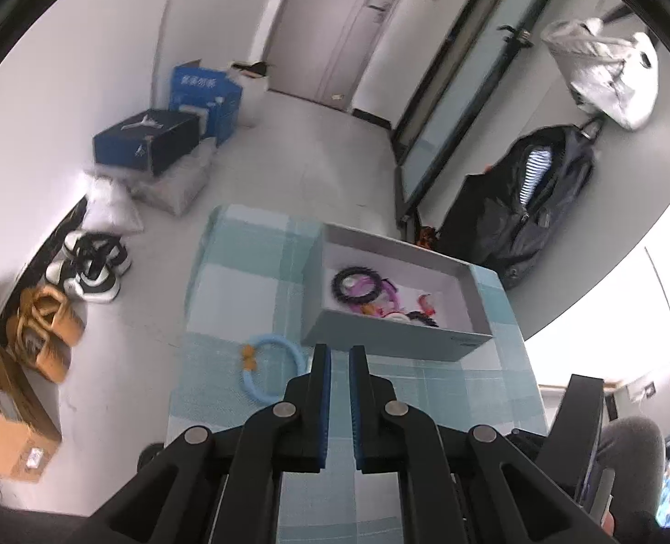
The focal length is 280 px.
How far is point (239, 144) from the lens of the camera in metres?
1.24

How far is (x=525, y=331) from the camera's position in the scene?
1.701 ft

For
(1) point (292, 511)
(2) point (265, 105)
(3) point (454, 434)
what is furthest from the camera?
(2) point (265, 105)

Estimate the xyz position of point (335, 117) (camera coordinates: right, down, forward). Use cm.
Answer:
(0.3, -119.9, 196.7)

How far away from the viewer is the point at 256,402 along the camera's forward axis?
0.641 ft

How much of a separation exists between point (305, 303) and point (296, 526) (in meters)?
0.19

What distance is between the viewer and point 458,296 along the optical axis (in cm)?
31.2

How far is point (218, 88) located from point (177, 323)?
3.099 feet

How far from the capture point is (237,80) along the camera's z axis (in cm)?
109.1

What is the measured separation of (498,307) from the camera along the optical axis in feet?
1.26

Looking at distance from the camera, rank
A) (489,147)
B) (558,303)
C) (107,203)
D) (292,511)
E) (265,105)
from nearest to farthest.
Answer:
(292,511)
(558,303)
(107,203)
(489,147)
(265,105)

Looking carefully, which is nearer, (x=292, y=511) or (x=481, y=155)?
(x=292, y=511)

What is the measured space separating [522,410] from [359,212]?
1027 mm

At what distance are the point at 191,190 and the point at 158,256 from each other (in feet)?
0.85

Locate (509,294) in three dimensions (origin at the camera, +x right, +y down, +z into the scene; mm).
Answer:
(425, 52, 598)

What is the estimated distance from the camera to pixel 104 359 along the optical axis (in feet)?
1.57

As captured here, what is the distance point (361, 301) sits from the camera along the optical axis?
10.69 inches

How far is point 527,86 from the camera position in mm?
617

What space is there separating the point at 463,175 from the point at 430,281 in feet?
2.51

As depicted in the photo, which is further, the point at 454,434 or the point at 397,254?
the point at 397,254

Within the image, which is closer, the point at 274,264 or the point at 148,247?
the point at 274,264

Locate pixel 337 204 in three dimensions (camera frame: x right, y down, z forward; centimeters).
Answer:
(1.0, -28.3, 117.2)

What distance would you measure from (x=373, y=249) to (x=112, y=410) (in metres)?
0.64
